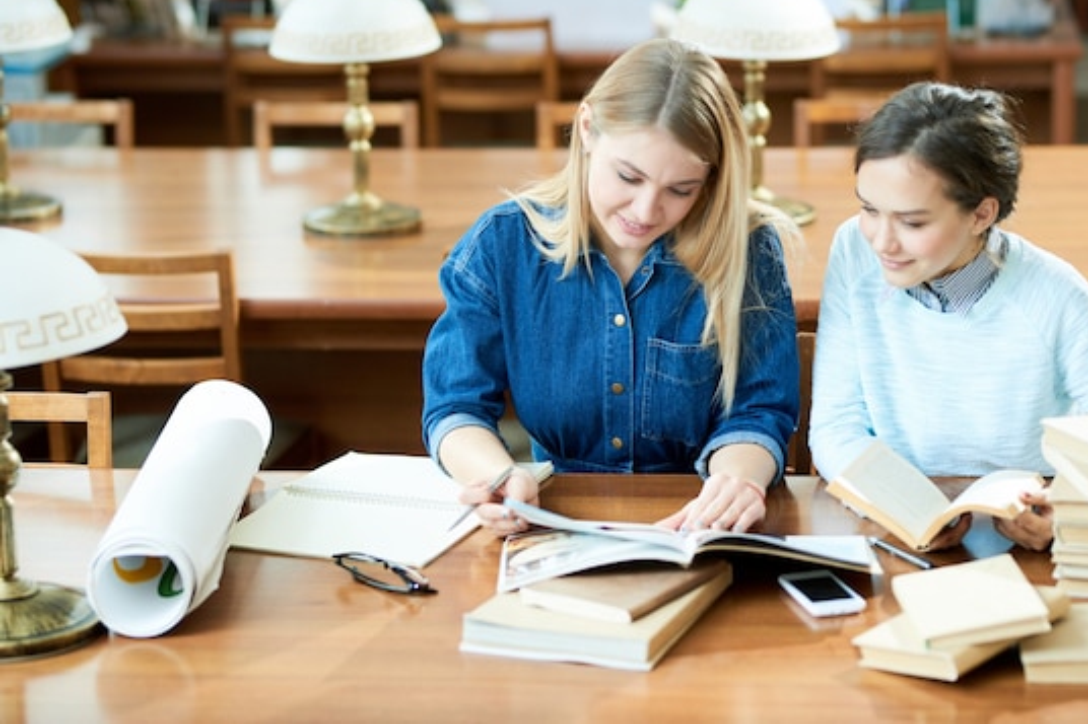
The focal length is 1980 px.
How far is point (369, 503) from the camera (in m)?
2.26
